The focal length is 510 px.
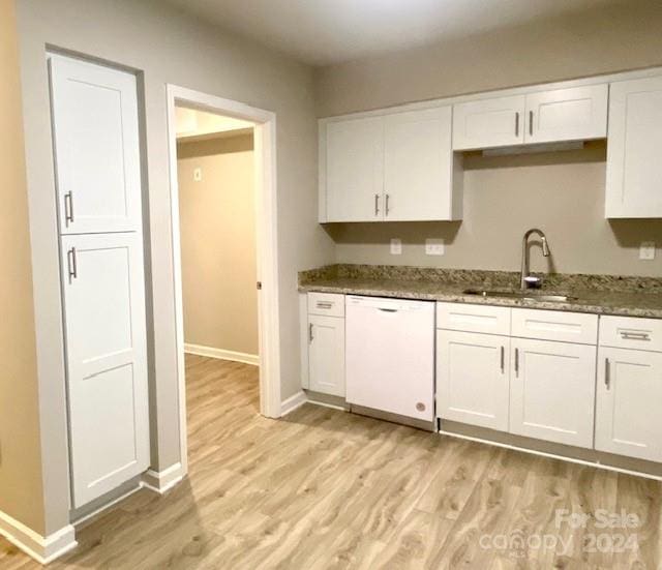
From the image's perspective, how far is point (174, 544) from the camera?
221 cm

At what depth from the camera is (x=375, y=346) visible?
340cm

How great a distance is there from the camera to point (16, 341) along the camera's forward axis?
2.11 meters

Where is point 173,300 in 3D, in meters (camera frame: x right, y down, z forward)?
(-0.82, 0.08, 2.67)

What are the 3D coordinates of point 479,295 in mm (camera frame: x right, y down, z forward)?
(893, 62, 3082)

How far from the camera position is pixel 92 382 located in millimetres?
2303

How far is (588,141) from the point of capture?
10.0 ft

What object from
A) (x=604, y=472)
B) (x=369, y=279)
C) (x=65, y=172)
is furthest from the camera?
(x=369, y=279)

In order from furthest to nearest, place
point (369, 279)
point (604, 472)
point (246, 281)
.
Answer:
point (246, 281) > point (369, 279) > point (604, 472)

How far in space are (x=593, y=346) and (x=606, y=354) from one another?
74mm

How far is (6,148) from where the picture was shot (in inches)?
79.8

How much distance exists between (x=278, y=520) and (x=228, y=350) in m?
2.82

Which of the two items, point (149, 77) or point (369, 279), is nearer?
point (149, 77)

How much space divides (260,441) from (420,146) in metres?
2.18

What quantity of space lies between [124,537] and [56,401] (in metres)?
0.69

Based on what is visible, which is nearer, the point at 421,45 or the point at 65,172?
the point at 65,172

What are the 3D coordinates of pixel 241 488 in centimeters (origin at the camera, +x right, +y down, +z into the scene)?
(-46, 106, 266)

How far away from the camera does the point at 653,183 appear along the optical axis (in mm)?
2744

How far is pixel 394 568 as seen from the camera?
2.04 metres

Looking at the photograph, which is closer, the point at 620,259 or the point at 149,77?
the point at 149,77

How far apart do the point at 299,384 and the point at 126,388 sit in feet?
5.10

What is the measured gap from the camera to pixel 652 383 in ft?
8.51

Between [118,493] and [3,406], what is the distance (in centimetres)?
71
